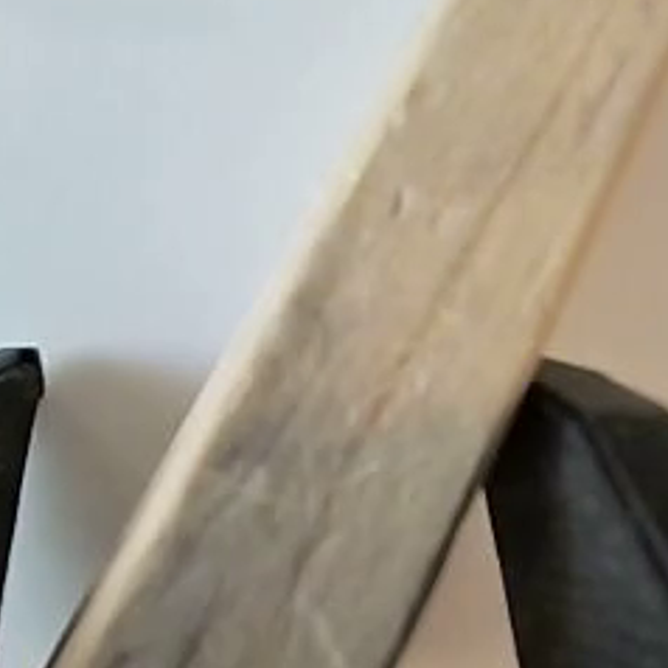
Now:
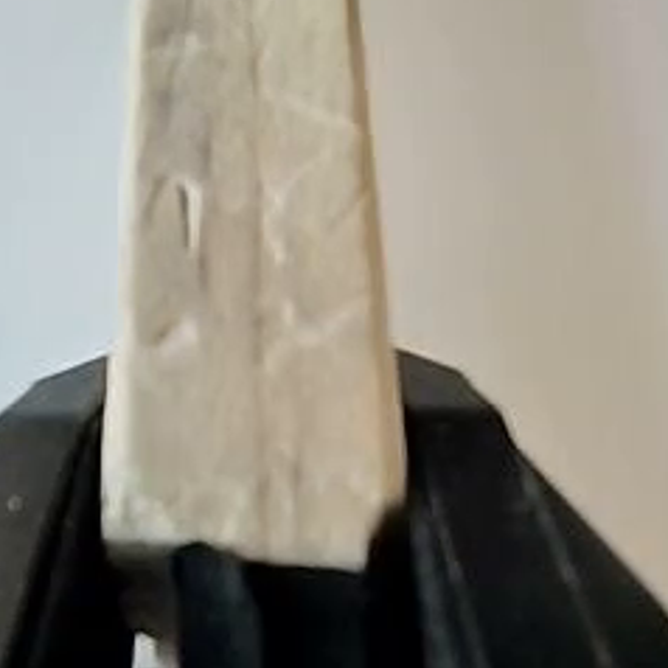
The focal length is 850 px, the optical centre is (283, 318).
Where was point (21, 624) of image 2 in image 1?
on the gripper
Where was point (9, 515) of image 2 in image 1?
on the gripper
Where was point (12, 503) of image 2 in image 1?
on the gripper
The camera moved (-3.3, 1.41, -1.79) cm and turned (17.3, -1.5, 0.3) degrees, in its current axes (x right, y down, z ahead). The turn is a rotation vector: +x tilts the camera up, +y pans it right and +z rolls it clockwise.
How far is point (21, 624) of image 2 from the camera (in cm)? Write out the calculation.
In image 1: it moves with the camera, so can't triangulate
Estimated depth: about 5.6 cm
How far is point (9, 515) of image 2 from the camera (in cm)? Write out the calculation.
In image 1: it moves with the camera, so can't triangulate
Estimated depth: about 6.3 cm
